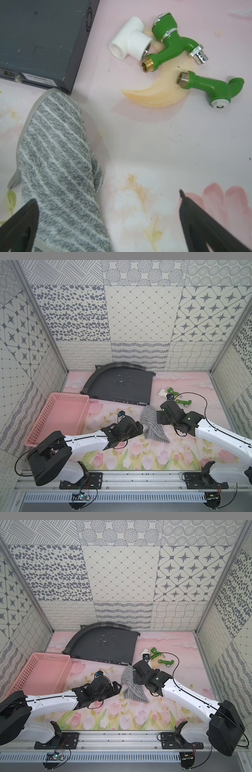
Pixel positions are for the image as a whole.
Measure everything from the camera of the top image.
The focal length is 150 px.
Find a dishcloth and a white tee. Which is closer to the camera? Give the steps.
Dishcloth: at (58, 153), depth ~ 18.0 cm
White tee: at (129, 43), depth ~ 24.6 cm
Compare the depths: 18.0 < 24.6
Answer: dishcloth
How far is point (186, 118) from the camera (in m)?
0.249
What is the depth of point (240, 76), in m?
0.269
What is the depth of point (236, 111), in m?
0.253
